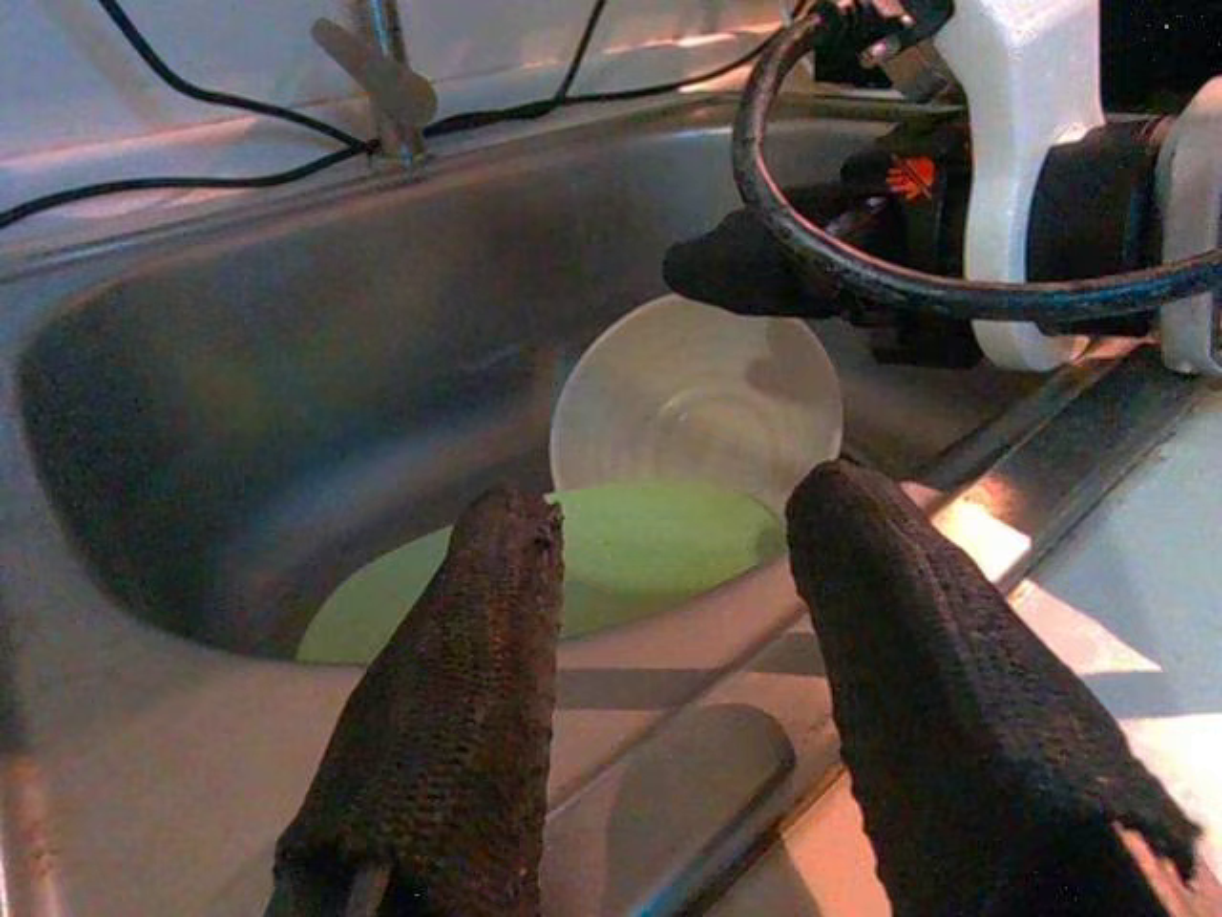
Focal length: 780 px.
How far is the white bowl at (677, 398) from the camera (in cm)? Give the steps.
Physical size: about 15.5 cm
Edges: (563, 386), (840, 416)
Size in pixels = sqrt((840 - 563)^2 + (416 - 386)^2) = 279 px
Distance = focal length * physical size / size in pixels = 780 * 15.5 / 279 = 43.3 cm
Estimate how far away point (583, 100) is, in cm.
57.3
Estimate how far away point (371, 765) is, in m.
0.060
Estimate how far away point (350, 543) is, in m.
0.425
